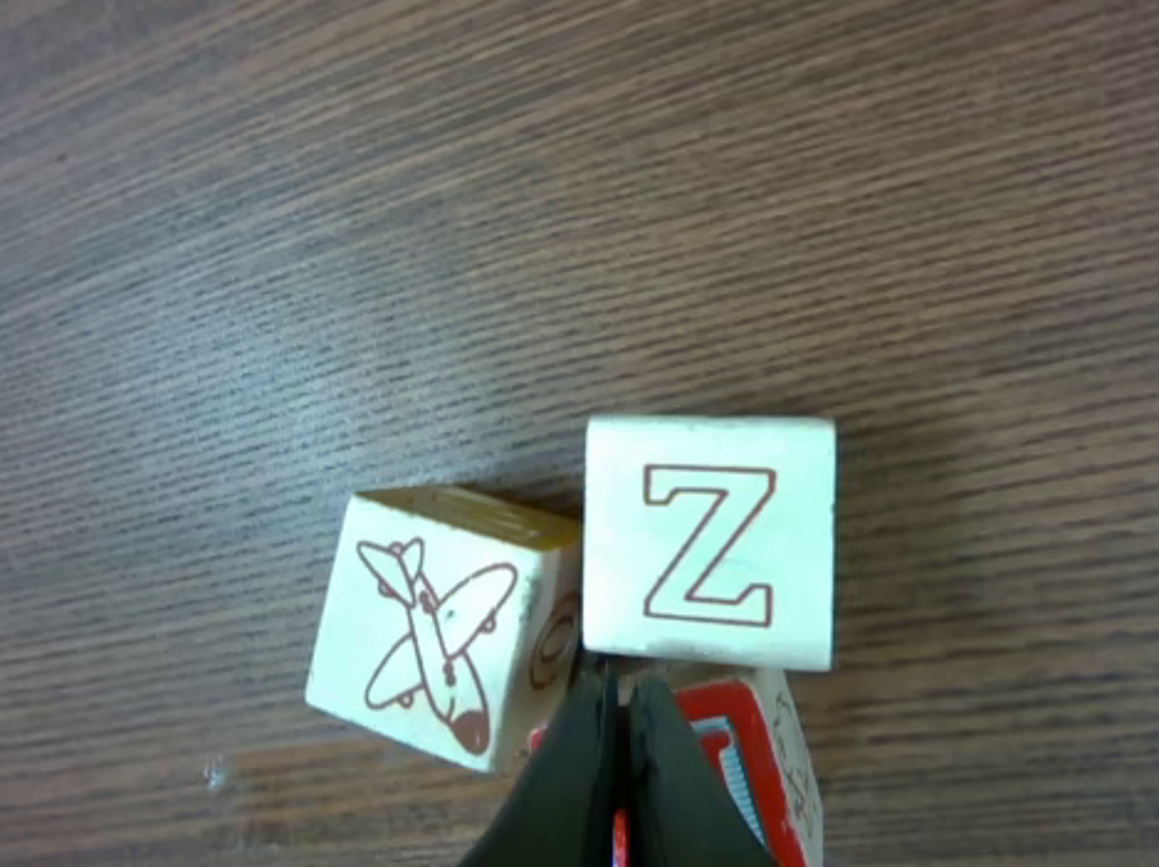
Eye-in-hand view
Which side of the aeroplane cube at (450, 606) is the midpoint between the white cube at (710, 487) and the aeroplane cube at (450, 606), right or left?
right
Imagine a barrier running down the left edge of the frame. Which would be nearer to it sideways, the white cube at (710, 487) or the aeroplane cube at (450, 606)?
the aeroplane cube
